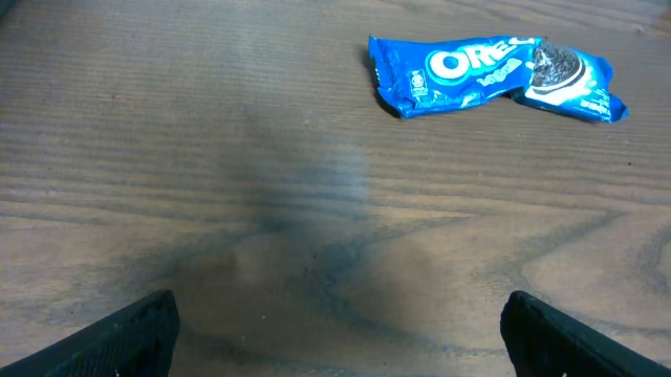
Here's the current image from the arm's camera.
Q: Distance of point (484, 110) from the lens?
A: 24.4 centimeters
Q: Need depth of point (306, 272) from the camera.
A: 17.4 centimeters
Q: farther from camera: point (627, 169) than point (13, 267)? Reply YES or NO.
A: YES
